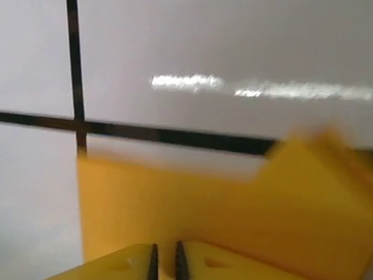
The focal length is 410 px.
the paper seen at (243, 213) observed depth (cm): 8.4
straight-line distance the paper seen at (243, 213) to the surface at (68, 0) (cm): 6.6
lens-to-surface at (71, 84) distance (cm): 10.5
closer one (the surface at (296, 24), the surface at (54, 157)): surface at (296, 24)
